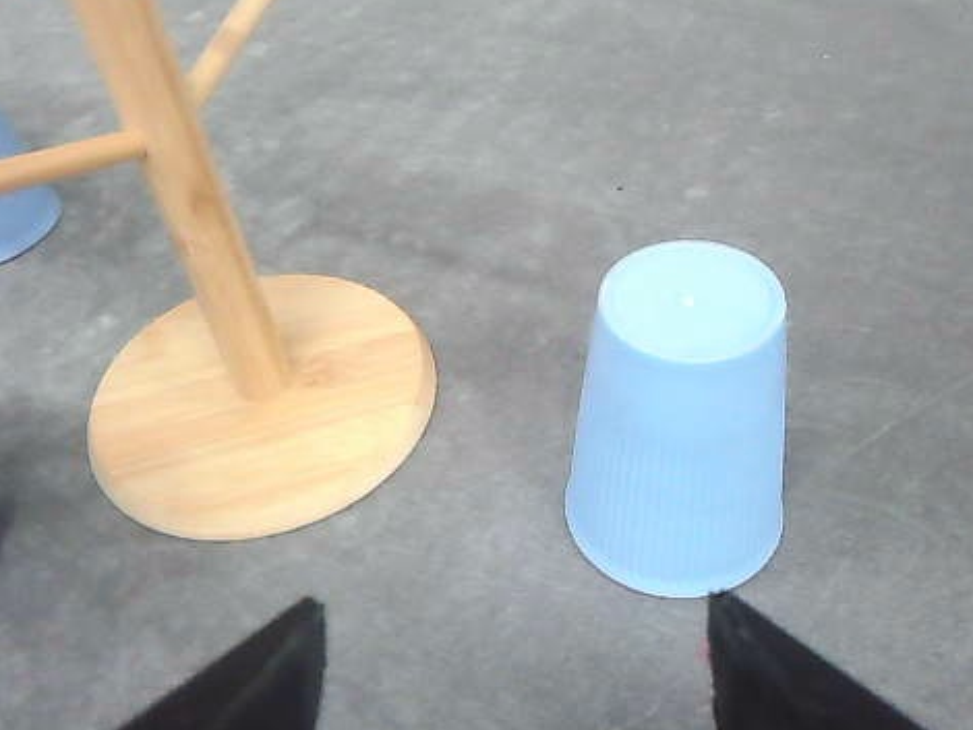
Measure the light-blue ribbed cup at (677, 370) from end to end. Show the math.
Physical size ≈ 12.6 cm
Opposite edges: (671, 596), (682, 241)
Size in the image = √((682 − 671)² + (596 − 241)²) = 355 px
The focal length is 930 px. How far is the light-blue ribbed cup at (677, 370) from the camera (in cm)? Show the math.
Distance from the camera = focal length × physical size ÷ size in the image = 930 × 12.6 ÷ 355 = 33.0 cm
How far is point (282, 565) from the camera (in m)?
0.36
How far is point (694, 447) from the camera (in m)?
0.29
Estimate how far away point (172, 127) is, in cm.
30.2
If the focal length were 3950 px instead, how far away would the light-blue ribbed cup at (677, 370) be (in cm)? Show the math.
Distance from the camera = focal length × physical size ÷ size in the image = 3950 × 12.6 ÷ 355 = 140.2 cm
